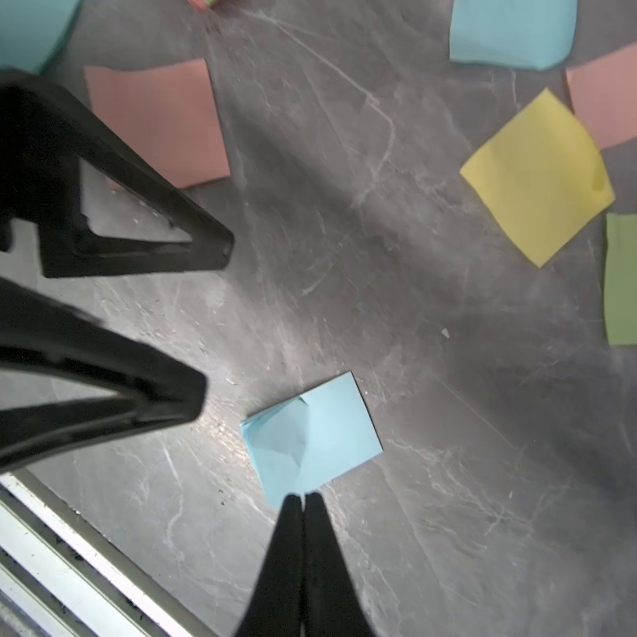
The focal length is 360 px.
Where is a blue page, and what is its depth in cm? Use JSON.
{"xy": [515, 34], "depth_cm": 22.1}
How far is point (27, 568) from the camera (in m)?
0.237
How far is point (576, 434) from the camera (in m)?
0.215
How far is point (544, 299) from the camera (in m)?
0.218
